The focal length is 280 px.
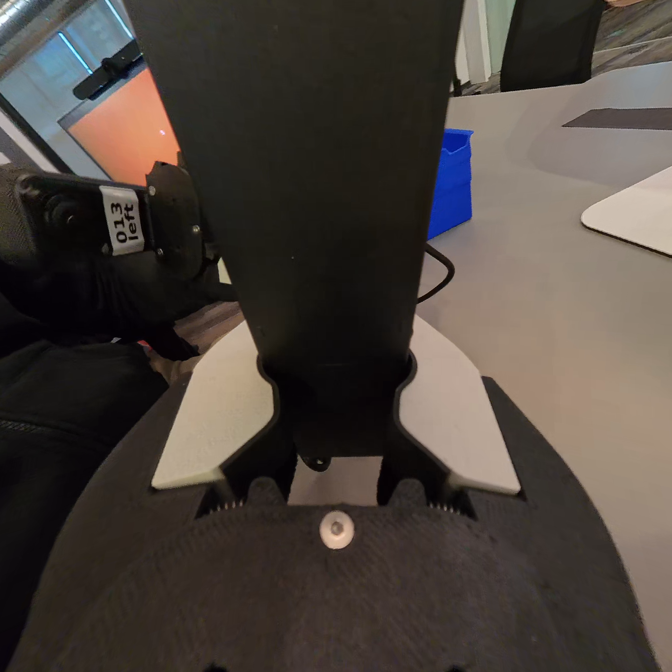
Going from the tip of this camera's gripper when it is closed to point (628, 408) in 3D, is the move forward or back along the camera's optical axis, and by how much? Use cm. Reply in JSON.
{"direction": "forward", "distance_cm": 2.3}

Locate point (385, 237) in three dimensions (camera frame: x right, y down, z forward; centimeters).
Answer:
(1.1, -2.1, 6.2)

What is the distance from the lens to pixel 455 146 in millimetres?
361

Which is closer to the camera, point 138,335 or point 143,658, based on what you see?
point 143,658

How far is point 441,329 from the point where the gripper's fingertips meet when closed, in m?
0.166

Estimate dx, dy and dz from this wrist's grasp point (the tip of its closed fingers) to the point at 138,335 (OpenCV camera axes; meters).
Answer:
(-0.298, 0.009, 0.280)

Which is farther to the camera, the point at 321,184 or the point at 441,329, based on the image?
the point at 441,329

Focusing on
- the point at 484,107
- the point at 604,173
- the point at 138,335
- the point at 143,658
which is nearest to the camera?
the point at 143,658

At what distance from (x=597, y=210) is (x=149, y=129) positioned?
4096mm

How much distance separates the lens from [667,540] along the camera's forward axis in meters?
0.127

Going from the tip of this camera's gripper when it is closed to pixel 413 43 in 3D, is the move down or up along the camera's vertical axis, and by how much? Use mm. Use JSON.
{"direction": "up", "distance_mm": 33}

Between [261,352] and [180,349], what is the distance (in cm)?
53.5

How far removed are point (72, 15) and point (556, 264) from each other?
593.2 cm

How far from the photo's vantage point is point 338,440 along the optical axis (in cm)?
11.5

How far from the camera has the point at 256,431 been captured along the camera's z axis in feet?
0.230

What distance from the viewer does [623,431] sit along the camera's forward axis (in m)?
0.160

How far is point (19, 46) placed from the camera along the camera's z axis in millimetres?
3380

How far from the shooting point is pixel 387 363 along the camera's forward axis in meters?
0.088

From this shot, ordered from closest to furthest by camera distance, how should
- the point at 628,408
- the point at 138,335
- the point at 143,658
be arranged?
the point at 143,658 < the point at 628,408 < the point at 138,335

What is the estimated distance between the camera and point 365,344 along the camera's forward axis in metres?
0.082

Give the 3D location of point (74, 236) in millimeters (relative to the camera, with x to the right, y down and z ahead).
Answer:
(-137, -52, 148)

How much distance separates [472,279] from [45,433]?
1.365ft

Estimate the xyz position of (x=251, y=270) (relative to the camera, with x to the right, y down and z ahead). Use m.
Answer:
(-0.020, -0.016, 0.067)

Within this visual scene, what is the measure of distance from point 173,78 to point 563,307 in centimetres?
28.3

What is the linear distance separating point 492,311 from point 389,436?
23.1 centimetres

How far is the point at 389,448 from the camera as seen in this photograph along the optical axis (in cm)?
7.9

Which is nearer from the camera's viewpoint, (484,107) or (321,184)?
(321,184)
